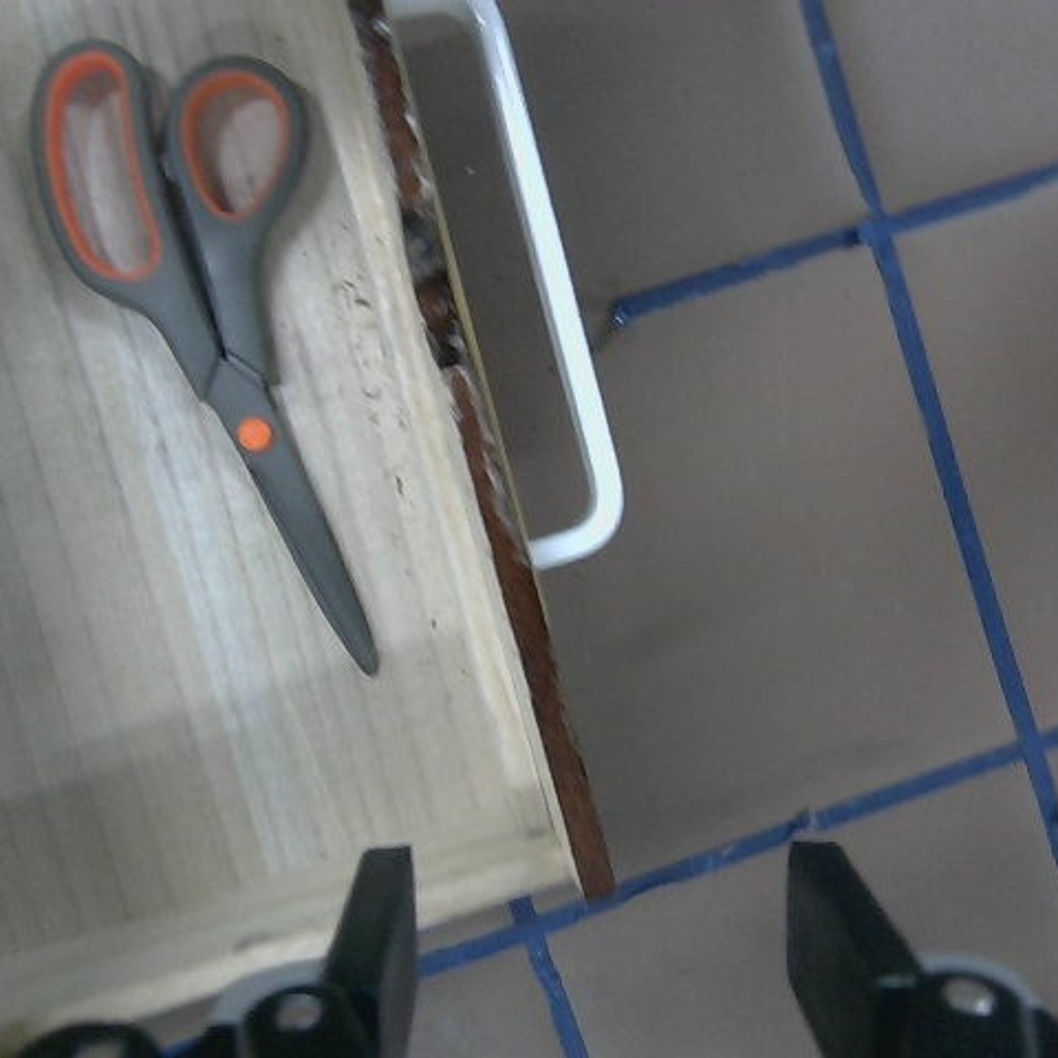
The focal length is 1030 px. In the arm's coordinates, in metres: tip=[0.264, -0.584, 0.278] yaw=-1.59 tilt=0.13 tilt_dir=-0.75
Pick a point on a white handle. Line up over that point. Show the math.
White handle: at (558, 303)
Where the gripper would land: (538, 753)
Gap right in the picture ≈ 0.012 m
Gap up in the picture ≈ 0.119 m
Picture right, in the arm's axes = (cos(yaw), sin(yaw)) = (cos(-1.59), sin(-1.59)) = (-0.019, -1.000)
Picture up, in the arm's axes = (-sin(yaw), cos(yaw)) = (1.000, -0.019)
Move = gap right · picture right + gap up · picture up = 0.012 · (-0.019, -1.000) + 0.119 · (1.000, -0.019) = (0.119, -0.014) m
Goal = tip + move = (0.264, -0.584) + (0.119, -0.014) = (0.383, -0.598) m
Distance to move = √(0.119² + (-0.014)²) = 0.120 m
Already lined up (within 0.02 m)? 0.120 ≥ 0.02, so no
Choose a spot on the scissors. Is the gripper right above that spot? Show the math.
Scissors: at (188, 276)
Where the gripper would land: (538, 753)
Gap right in the picture ≈ -0.095 m
Gap up in the picture ≈ 0.131 m
Picture right, in the arm's axes = (cos(yaw), sin(yaw)) = (cos(-1.59), sin(-1.59)) = (-0.019, -1.000)
Picture up, in the arm's axes = (-sin(yaw), cos(yaw)) = (1.000, -0.019)
Move = gap right · picture right + gap up · picture up = -0.095 · (-0.019, -1.000) + 0.131 · (1.000, -0.019) = (0.133, 0.093) m
Goal = tip + move = (0.264, -0.584) + (0.133, 0.093) = (0.397, -0.491) m
Distance to move = √(0.133² + 0.093²) = 0.162 m
Lined up (within 0.02 m)? 0.162 ≥ 0.02, so no
